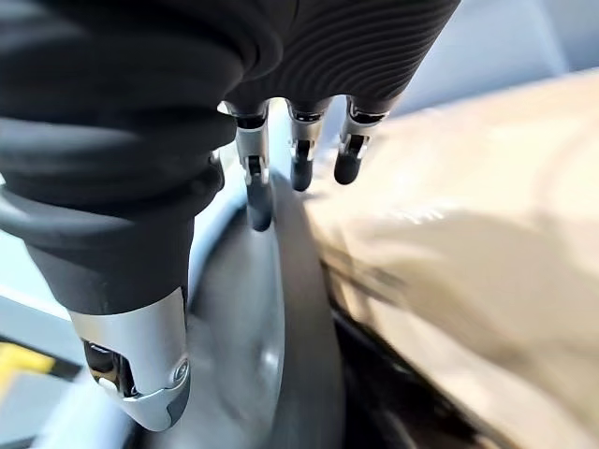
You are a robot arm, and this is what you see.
Query: Assess if the spot at 230,47 is at a larger distance from the camera than the spot at 507,351. Return a boolean.
Result: False
Query: What's the as-the-crow-flies distance from the spot at 507,351 to the spot at 553,277? In millimeters, please.
Result: Approximately 47 millimeters.
Query: How far do you reckon the spot at 208,155 is from the spot at 256,91? In millimeters, please.
Result: 41 millimeters or so.
Query: How far from the camera would you say the spot at 208,155 is? In millimeters, please.
Result: It's about 61 millimeters away.
Query: camera to the spot at 277,56 distance pls
In millimeters, please.
Result: It's about 60 millimeters away.
Query: Looking at this photo, what's the depth of the spot at 256,91? In millimeters, please.
Result: I'd estimate 89 millimeters.
Query: How far back from the lens is the spot at 553,277? In millimeters, please.
Result: Around 143 millimeters.
Query: From the camera, how far is the spot at 39,207? In millimeters, please.
Result: 50 millimeters, roughly.
